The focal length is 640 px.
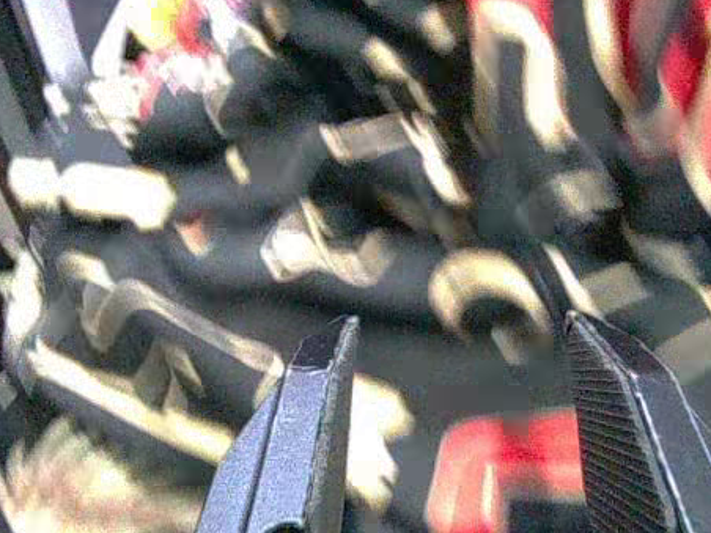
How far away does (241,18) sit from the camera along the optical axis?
219 millimetres

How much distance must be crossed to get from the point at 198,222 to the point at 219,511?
13.6cm

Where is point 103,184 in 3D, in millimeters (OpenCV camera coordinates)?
(-83, -27, 215)

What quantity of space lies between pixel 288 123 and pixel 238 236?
1.48 inches

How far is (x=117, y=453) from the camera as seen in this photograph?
199mm

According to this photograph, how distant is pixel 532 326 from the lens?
0.15 m

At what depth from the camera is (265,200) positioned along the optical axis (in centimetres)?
18.6

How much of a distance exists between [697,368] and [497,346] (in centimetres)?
4.4

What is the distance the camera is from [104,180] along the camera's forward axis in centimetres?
21.6

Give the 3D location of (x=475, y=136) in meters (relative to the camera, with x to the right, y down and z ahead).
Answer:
(0.031, -0.033, 0.163)

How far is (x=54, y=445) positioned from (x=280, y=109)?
12.9 centimetres

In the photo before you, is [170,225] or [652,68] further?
[170,225]

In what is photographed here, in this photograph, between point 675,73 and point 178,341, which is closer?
point 675,73

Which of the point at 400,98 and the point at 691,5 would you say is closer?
the point at 691,5

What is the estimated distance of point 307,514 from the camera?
0.07 metres

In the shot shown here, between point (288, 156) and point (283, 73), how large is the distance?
2.8 cm

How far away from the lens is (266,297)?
0.581 feet

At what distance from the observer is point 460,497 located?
144 millimetres

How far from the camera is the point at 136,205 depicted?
207 millimetres

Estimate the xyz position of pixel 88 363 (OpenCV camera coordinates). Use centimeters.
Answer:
(-8.2, 3.0, 20.3)

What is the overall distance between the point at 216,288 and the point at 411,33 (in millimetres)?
89
